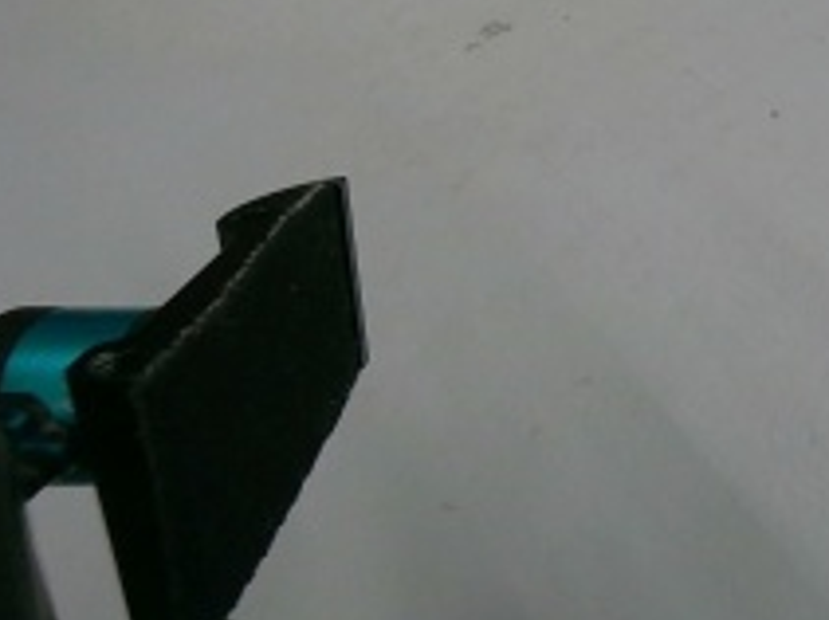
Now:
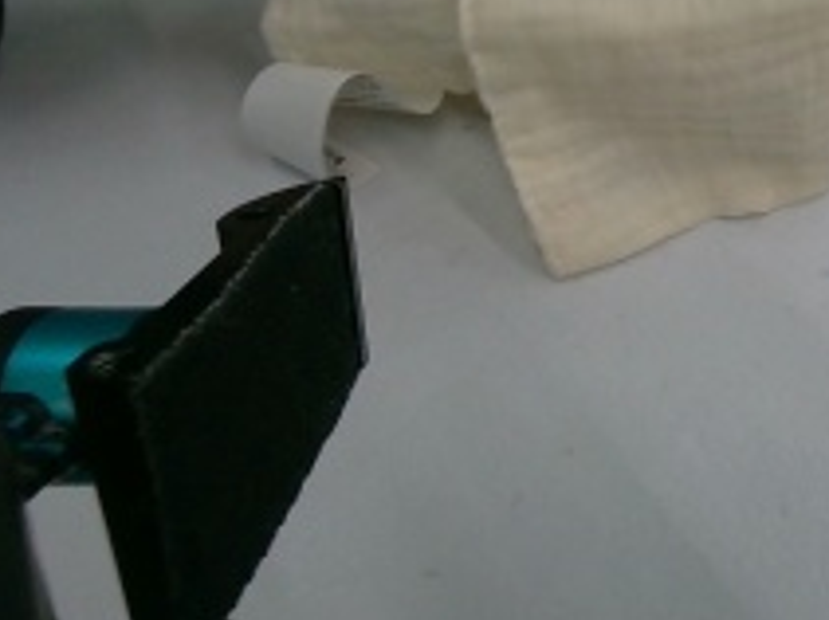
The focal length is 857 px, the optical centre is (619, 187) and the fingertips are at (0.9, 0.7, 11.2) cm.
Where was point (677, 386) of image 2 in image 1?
[698, 311]
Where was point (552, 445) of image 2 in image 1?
[568, 373]
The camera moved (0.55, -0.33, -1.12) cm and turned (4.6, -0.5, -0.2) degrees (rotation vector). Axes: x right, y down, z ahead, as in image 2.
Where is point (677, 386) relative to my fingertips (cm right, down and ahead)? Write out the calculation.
In image 1: (698, 311)
Lens distortion: small
With the camera's turn undone = (698, 311) rotated by (-4.6, 0.5, 0.2) degrees = (706, 383)
Shift in x = 706 - 677 = 29 px
Pixels from centre = 706 - 619 = 87 px
Depth = (focal length * move right - pixels from centre * move ahead) / shift = (857 * 0.55 - 87 * (-1.12)) / 29 = (471.35 - (-97.44)) / 29 = 568.79 / 29 = 19.6 cm
Right of the camera = (x - centre x) * depth / focal length = (677 - 619) * 19.6 / 857 = 1.3 cm
Down from the camera = (y - centre y) * depth / focal length = (386 - 187) * 19.6 / 857 = 4.6 cm
Offset = (right, down, depth) - fingertips = (1.3, 4.6, 19.6) - (0.9, 0.7, 11.2) = (0.4, 3.9, 8.4) cm
If I closed now, would that point be between the fingertips? no
